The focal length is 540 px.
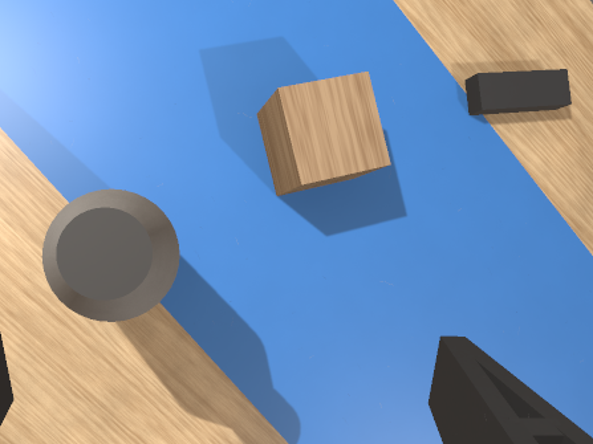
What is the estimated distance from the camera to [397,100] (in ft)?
1.318

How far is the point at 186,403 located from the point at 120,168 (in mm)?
158

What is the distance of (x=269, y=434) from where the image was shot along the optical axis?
360 mm

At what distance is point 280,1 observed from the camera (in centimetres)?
38.1

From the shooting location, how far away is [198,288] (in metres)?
0.351

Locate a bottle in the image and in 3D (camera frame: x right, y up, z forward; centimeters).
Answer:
[110, 255], at (-6.0, -1.1, 17.1)

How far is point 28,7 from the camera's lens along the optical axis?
1.093ft

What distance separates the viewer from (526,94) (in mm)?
414

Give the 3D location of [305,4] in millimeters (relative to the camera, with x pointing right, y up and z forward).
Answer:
(6, 153, 387)

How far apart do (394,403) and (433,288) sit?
0.087 m

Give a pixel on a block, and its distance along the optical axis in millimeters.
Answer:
(323, 133), 322 millimeters

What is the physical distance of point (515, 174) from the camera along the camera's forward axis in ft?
1.397

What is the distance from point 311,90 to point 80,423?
0.814 feet

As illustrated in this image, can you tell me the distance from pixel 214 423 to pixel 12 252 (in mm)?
168

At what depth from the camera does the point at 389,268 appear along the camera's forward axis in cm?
39.1

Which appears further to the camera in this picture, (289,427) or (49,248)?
(289,427)

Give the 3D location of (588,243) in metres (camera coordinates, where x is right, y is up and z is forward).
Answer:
(0.228, -0.017, 0.443)
